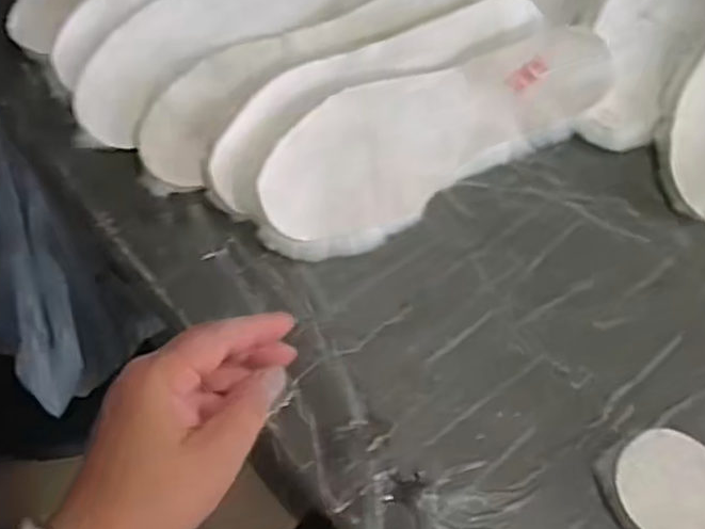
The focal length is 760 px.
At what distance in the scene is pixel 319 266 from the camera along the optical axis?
1.665 feet

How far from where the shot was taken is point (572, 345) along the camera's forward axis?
0.501 m

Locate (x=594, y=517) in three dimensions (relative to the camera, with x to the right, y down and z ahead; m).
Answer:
(0.143, 0.150, 0.448)

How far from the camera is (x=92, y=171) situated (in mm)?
516

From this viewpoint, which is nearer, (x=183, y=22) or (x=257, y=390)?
(x=257, y=390)

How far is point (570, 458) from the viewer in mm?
465

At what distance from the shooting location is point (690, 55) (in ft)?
1.936

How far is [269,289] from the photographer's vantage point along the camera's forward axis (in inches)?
19.47

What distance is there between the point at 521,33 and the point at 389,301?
0.234 metres

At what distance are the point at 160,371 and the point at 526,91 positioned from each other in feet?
1.209

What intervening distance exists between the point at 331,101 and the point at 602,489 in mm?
310

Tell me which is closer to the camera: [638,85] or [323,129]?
[323,129]

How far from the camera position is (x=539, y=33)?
57.9 centimetres

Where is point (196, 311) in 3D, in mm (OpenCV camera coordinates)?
(-101, 31, 483)

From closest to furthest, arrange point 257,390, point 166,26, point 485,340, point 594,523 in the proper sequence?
1. point 257,390
2. point 594,523
3. point 485,340
4. point 166,26

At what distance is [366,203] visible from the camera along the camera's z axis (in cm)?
52.2

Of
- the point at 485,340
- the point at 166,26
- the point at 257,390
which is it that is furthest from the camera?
the point at 166,26

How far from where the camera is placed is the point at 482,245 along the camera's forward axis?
20.97 inches

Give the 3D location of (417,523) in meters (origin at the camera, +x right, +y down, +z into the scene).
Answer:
(0.037, 0.149, 0.430)

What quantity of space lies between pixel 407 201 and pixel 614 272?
0.500 feet

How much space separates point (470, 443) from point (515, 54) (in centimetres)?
29.2

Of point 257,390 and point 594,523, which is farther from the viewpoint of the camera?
point 594,523

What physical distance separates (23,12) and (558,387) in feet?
1.521
